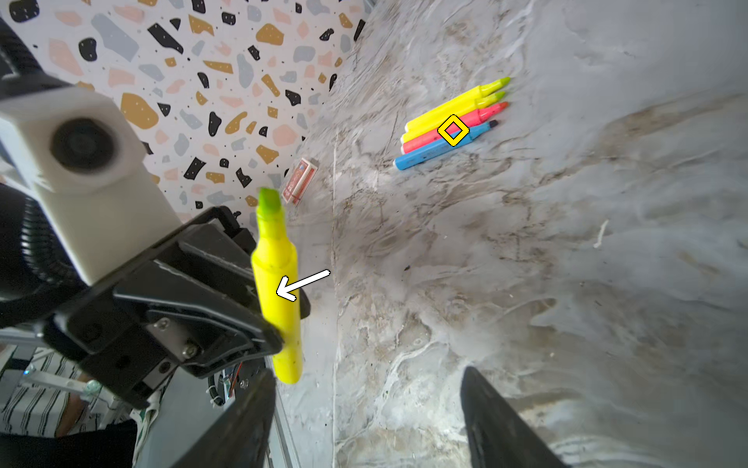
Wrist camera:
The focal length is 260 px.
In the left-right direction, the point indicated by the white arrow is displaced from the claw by 3.1 centimeters to the left.
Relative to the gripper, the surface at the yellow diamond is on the right.
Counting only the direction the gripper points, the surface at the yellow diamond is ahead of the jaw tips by 23.0 centimeters.
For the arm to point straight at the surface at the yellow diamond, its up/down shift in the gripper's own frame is 5.2 centimeters up.
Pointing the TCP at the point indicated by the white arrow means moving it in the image up.
